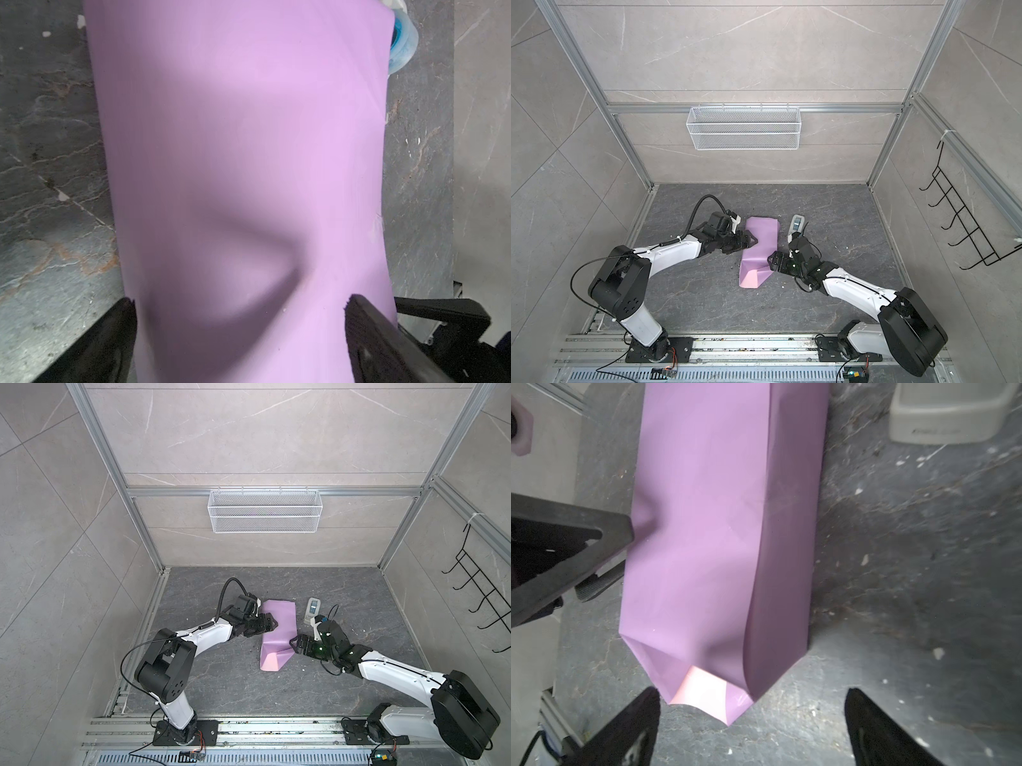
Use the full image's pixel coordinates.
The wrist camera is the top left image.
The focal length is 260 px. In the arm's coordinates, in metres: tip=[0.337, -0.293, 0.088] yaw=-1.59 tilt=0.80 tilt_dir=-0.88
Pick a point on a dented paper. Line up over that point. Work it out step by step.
Dented paper: at (240, 146)
Where the gripper would land: (160, 260)
Gap right in the image ≈ -0.005 m (measured parallel to the ground, though from here the point appears right of the landing spot)
Gap up in the image ≈ 0.056 m
Image right, in the arm's axes = (cos(yaw), sin(yaw)) = (cos(-1.59), sin(-1.59)) = (-0.019, -1.000)
Image up, in the arm's axes = (-sin(yaw), cos(yaw)) = (1.000, -0.019)
Move = gap right × image right + gap up × image up = -0.005 × (-0.019, -1.000) + 0.056 × (1.000, -0.019) = (0.056, 0.004) m
New position = tip + move = (0.337, -0.293) + (0.056, 0.004) = (0.393, -0.289) m
Distance to move = √(0.056² + 0.004²) = 0.056 m
Lined up to begin with (within 0.02 m)? 0.056 ≥ 0.02, so no
